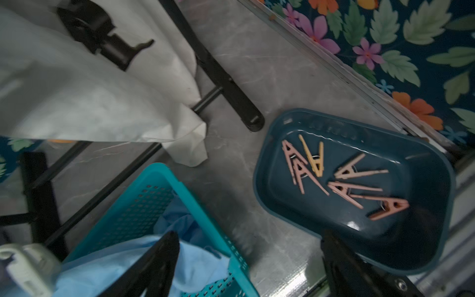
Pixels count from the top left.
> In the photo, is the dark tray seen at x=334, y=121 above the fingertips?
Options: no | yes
yes
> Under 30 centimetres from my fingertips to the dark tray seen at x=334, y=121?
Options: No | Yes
Yes
